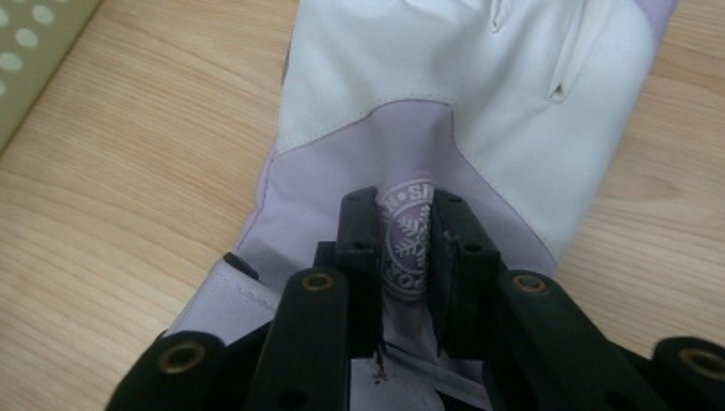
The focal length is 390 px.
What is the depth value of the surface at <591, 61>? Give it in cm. Approximately 10.3 centimetres.
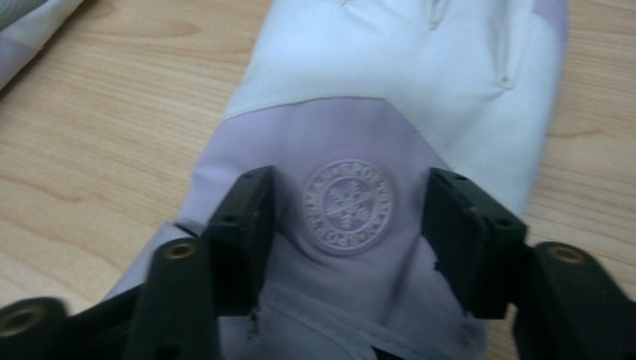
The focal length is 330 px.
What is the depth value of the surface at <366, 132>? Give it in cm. Approximately 10.4 centimetres.
